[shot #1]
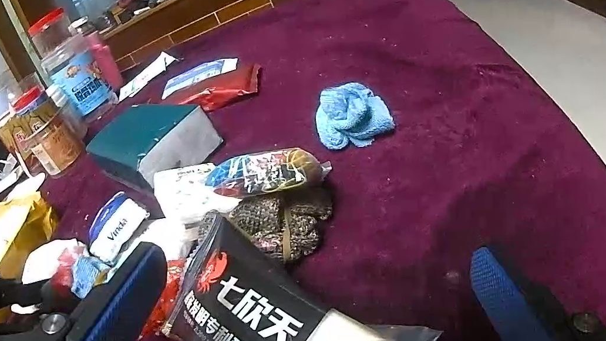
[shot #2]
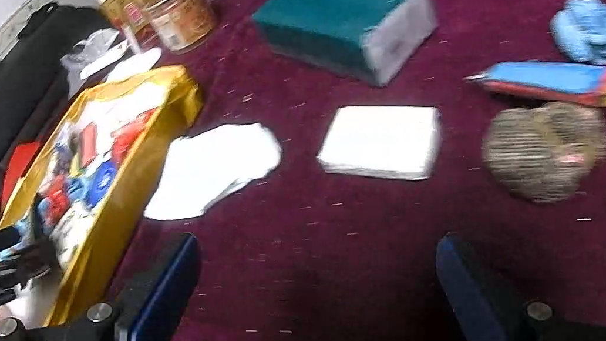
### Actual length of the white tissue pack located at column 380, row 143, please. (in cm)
7.6 centimeters, roughly.

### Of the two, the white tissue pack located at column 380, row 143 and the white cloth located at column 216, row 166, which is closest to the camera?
The white tissue pack, it seems.

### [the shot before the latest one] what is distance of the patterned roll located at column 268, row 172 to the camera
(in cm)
About 17.8 centimeters.

